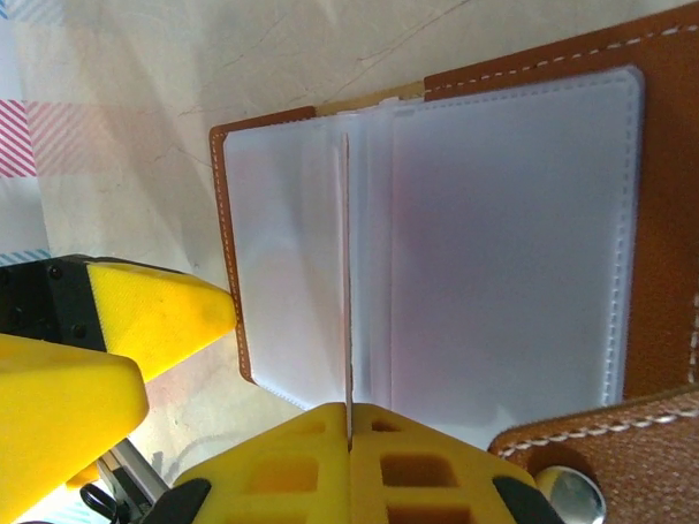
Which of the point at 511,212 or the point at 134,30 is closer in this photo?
the point at 511,212

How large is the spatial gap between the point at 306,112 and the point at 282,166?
2.0 cm

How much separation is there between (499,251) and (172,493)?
0.233ft

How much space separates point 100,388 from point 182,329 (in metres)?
0.092

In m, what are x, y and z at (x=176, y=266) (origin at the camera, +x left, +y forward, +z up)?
(0.093, 0.240, -0.002)

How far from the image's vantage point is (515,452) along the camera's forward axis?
0.084 m

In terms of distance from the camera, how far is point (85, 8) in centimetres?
27.7

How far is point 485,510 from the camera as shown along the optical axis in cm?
5.6

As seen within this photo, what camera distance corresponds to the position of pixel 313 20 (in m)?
0.134

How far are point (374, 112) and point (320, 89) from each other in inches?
1.24

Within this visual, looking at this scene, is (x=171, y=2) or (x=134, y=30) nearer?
(x=171, y=2)

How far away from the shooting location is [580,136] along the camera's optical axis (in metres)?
0.079

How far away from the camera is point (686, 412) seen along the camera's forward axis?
0.219 ft

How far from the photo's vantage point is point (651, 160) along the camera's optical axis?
0.236 feet

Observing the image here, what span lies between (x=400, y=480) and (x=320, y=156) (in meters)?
0.084

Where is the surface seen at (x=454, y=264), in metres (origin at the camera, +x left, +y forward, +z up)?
(-0.023, 0.101, -0.001)

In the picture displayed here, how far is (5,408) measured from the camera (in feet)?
0.263

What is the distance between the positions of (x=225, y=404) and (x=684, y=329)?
20.3cm

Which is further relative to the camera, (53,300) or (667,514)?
(53,300)

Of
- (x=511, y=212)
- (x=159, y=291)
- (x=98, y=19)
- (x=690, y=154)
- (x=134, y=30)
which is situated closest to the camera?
(x=690, y=154)

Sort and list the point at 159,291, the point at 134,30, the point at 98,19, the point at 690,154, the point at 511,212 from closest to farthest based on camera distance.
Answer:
the point at 690,154, the point at 511,212, the point at 159,291, the point at 134,30, the point at 98,19

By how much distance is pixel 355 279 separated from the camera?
0.123 metres

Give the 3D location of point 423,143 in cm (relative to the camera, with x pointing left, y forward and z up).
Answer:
(-1.7, 10.4, 2.7)
